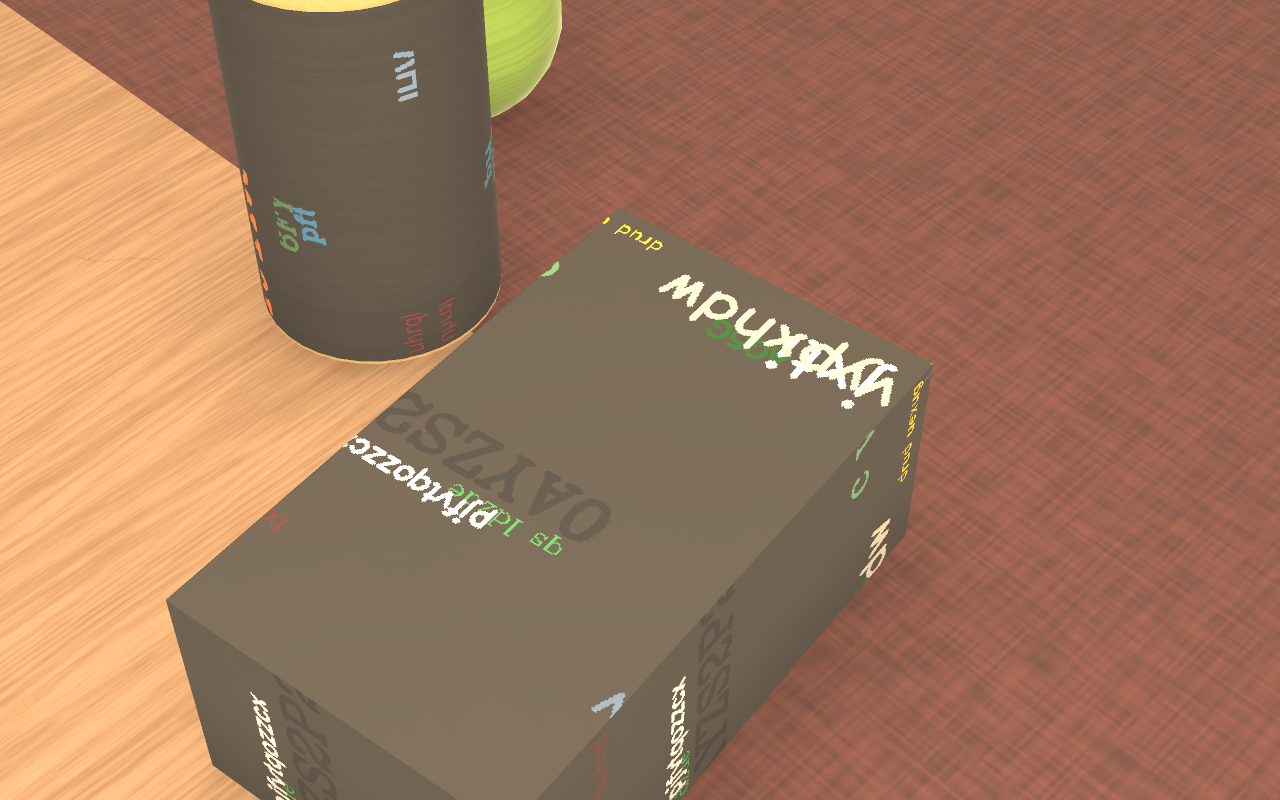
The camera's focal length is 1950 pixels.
| closer: the point at 194,348 or the point at 704,777 | point at 704,777 |
| closer: the point at 336,182 or the box at 563,544 | box at 563,544 |
| distance camera to the point at 1068,790 (cm) | 43.9 |
| 3D distance between the box at 563,544 and the point at 194,348 (cm) | 17.1 |
| depth of the point at 850,475 (cm) | 42.9 |
| line length the point at 825,515 to the point at 850,475 (cm) | 1.1 |
| the point at 892,355 depth (from camera) (cm) | 44.3 |
| the point at 825,515 camera depth (cm) | 42.8 |
